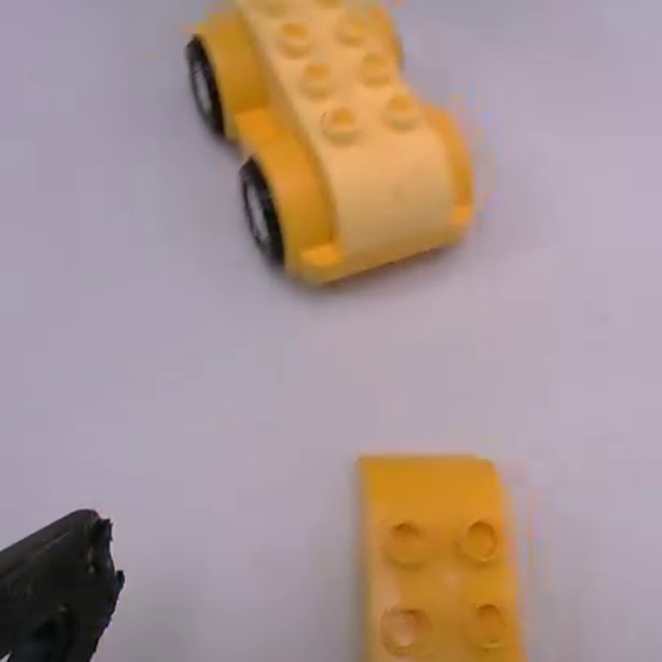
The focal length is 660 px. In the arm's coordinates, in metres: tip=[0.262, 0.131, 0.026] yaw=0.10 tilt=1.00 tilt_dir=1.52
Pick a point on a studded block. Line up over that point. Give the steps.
Studded block: at (443, 581)
Spot straight below the gripper: (383, 584)
Error right in the picture ≈ 0.012 m
Error up in the picture ≈ 0.001 m
Picture right, in the arm's axes = (cos(yaw), sin(yaw)) = (cos(0.10), sin(0.10)) = (0.995, 0.100)
Picture up, in the arm's axes = (-sin(yaw), cos(yaw)) = (-0.100, 0.995)
Move = error right * picture right + error up * picture up = 0.012 * (0.995, 0.100) + 0.001 * (-0.100, 0.995) = (0.012, 0.002) m
Goal = tip + move = (0.262, 0.131) + (0.012, 0.002) = (0.274, 0.133) m
Length of the move = sqrt(0.012^2 + 0.002^2) = 0.012 m
Already lined up (within 0.02 m)? 0.012 < 0.02, so yes
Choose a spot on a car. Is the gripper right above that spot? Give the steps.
Car: at (331, 125)
Spot straight below the gripper: (383, 584)
Error right in the picture ≈ -0.019 m
Error up in the picture ≈ 0.099 m
Picture right, in the arm's axes = (cos(yaw), sin(yaw)) = (cos(0.10), sin(0.10)) = (0.995, 0.100)
Picture up, in the arm's axes = (-sin(yaw), cos(yaw)) = (-0.100, 0.995)
Move = error right * picture right + error up * picture up = -0.019 * (0.995, 0.100) + 0.099 * (-0.100, 0.995) = (-0.029, 0.097) m
Goal = tip + move = (0.262, 0.131) + (-0.029, 0.097) = (0.233, 0.228) m
Length of the move = sqrt((-0.029)^2 + 0.097^2) = 0.101 m
Lined up (within 0.02 m)? 0.101 >= 0.02, so no
